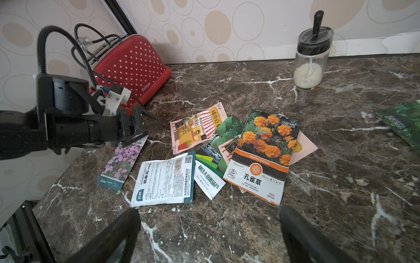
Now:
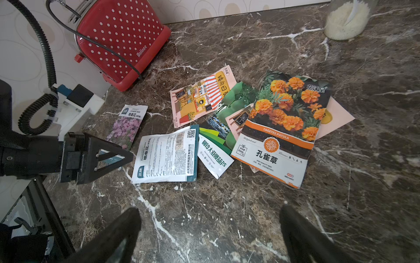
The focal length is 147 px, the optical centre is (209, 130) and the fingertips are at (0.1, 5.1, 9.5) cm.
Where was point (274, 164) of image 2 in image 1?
[258, 185]
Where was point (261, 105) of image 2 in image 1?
[247, 136]
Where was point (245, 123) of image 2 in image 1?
[235, 151]
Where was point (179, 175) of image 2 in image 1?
[177, 197]
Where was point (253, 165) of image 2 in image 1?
[241, 187]
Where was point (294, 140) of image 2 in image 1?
[274, 165]
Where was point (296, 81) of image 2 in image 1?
[273, 118]
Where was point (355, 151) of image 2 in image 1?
[319, 174]
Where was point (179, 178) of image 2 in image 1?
[176, 200]
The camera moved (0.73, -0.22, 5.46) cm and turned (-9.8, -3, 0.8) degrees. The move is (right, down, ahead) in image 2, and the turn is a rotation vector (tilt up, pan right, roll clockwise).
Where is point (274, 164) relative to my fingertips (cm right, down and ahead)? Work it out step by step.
In image 1: (258, 185)
Lens distortion: small
Corrected for the turn = (258, 185) rotated by (9.8, 3, -0.8) degrees = (265, 158)
Disparity in x = 265 - 274 = -9 px, too small to triangulate
Estimated depth: about 23.4 cm
Right of the camera: about 10.4 cm
Down from the camera: about 4.9 cm
Offset = (right, down, depth) - fingertips = (10.4, 4.9, 23.4) - (0.1, 5.1, 9.5) = (10.3, -0.2, 13.9) cm
Would the fingertips close on that exact spot? no
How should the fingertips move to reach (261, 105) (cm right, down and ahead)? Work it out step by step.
In image 1: (247, 136)
Lens distortion: small
Corrected for the turn = (247, 136) rotated by (9.8, 3, -0.8) degrees = (256, 110)
Disparity in x = 256 - 261 = -5 px, too small to triangulate
Estimated depth: about 27.4 cm
Right of the camera: about 9.8 cm
Down from the camera: about -4.4 cm
Offset = (right, down, depth) - fingertips = (9.8, -4.4, 27.4) - (0.1, 5.1, 9.5) = (9.7, -9.5, 17.9) cm
Would the fingertips close on that exact spot? no
